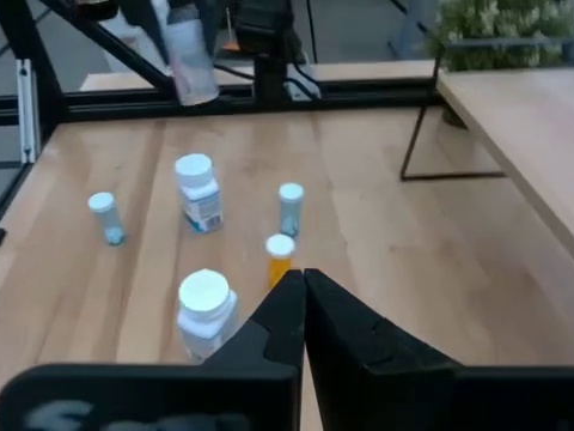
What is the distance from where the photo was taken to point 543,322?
1.258ft

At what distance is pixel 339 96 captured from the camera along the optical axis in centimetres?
66.7

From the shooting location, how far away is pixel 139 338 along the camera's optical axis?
355 millimetres

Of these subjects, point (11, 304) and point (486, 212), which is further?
point (486, 212)

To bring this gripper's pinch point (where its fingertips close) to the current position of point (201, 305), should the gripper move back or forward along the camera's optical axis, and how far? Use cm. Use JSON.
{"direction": "forward", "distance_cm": 18.3}

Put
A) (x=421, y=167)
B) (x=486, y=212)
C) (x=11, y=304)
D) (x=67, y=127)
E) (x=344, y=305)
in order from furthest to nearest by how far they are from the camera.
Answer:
(x=67, y=127) → (x=421, y=167) → (x=486, y=212) → (x=11, y=304) → (x=344, y=305)

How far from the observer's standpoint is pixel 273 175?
0.54 metres

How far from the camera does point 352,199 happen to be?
0.51m

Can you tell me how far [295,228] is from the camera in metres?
0.45

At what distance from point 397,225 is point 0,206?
50.4cm

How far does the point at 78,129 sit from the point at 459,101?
56.0cm

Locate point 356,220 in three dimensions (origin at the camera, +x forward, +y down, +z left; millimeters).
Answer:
(476, 7, -84)

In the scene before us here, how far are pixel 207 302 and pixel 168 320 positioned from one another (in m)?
0.10

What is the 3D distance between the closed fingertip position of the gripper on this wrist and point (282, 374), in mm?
75

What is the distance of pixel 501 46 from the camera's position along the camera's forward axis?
19.37 inches

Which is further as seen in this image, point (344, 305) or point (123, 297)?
point (123, 297)

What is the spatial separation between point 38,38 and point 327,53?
2.67 m

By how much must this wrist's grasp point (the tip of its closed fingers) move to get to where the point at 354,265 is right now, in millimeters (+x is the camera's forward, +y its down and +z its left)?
(317, 35, -69)

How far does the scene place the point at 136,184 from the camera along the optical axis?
20.28 inches

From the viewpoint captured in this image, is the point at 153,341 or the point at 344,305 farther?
the point at 153,341

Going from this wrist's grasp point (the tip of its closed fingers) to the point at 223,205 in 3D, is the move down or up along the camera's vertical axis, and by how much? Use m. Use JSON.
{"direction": "up", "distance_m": 0.032}

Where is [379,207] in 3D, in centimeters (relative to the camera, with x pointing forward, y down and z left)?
(49.5, -1.0, -11.5)

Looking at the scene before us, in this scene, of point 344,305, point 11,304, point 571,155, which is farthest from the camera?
point 11,304

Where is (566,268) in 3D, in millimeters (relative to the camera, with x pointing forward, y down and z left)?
(431, 57, -299)

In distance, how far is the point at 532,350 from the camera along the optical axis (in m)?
0.36

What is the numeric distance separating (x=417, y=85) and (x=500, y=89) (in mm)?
302

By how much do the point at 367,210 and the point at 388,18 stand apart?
3.59m
